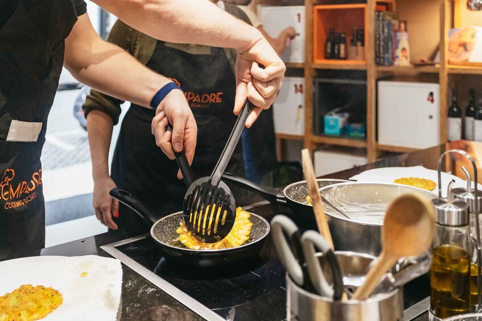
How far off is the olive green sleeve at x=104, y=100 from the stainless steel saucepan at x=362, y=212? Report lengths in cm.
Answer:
approx. 109cm
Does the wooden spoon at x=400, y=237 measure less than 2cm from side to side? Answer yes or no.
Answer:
no
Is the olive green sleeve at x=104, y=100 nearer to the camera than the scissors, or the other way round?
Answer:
the scissors
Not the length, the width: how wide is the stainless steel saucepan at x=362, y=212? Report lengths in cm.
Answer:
approx. 18cm
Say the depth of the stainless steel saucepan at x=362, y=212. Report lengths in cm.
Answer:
approx. 152cm
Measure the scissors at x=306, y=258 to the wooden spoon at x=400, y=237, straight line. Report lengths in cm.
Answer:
approx. 12cm
